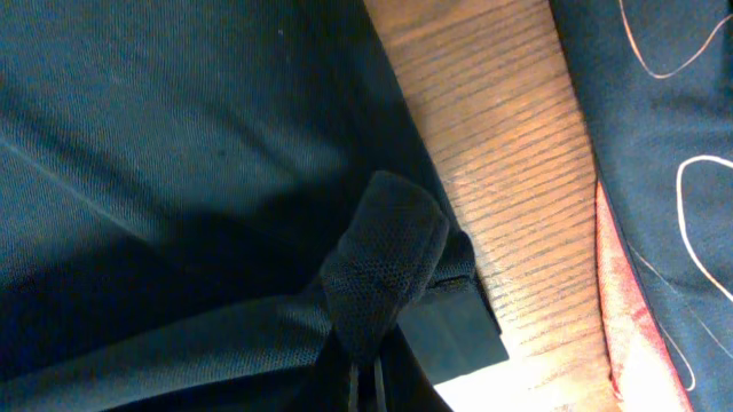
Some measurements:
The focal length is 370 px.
- Work out how far the surface at column 163, row 299 is from the surface at column 330, row 350. Measure in cm.
- approx. 11.1 cm
- How far is the surface at column 102, row 253 from the surface at column 179, row 232? Measure in cm.
- approx. 3.3 cm
- Tell me how far into the scene the surface at column 179, row 232 sits, measured from the camera. Measure in cm.
- approx. 14.2 cm
- Determine whether the surface at column 95, row 218 is positioned farther from the camera than the surface at column 330, row 350. Return a boolean.
- true
